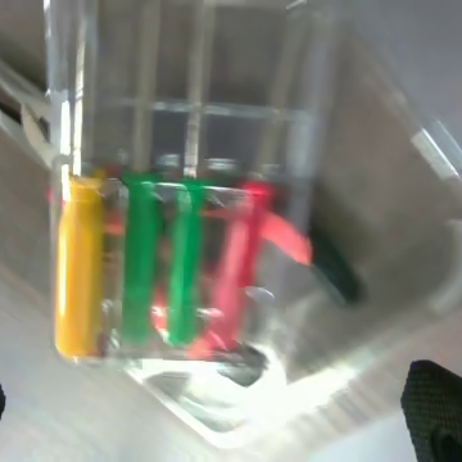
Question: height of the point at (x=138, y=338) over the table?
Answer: It's 4.4 centimeters up.

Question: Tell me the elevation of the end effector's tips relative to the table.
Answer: The drop is 7.5 centimeters.

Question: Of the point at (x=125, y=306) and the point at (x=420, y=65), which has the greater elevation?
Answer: The point at (x=125, y=306) is higher.

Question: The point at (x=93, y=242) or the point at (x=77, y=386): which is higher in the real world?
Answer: It's the point at (x=93, y=242).

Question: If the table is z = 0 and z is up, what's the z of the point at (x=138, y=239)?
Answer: Its height is 3.6 centimeters.

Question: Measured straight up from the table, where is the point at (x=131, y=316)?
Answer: It's 4.3 centimeters up.

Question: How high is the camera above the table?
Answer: The camera is at 14.5 centimeters.

